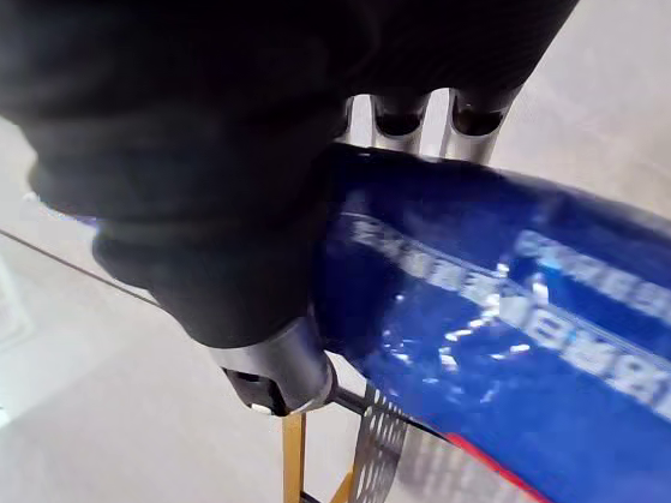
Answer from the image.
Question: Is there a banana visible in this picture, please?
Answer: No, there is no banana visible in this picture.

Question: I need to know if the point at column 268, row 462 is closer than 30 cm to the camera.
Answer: No

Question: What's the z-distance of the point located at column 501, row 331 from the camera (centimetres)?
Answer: Approx. 6.7 cm

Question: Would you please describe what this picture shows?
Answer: A black and silver robotic hand is next to a shiny blue package with white lettering, above a pale surface.

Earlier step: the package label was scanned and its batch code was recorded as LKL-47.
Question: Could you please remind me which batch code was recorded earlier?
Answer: LKL-47

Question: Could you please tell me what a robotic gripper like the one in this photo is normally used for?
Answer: Grasping and holding objects

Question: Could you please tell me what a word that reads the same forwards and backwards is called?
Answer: A palindrome

